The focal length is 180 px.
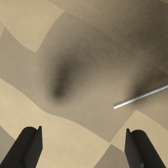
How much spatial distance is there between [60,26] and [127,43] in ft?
0.199

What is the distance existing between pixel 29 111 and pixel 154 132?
0.128 meters

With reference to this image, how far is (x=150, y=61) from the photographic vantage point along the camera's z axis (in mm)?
161

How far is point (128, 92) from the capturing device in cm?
16.9

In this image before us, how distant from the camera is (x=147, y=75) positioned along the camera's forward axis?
0.539ft

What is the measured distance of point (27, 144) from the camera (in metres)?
0.108

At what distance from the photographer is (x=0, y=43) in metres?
0.160

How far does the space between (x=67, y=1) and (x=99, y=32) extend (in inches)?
1.44

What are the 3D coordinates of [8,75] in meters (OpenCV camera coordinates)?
(-0.072, -0.008, 0.168)

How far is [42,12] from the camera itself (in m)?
0.152

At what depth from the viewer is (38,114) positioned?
179 millimetres

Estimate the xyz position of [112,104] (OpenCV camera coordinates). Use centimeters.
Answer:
(2.8, 2.0, 17.3)

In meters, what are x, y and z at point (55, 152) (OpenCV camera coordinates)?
(-0.030, 0.074, 0.191)

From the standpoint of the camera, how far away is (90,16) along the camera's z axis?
151mm

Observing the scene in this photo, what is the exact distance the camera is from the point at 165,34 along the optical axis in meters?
0.154
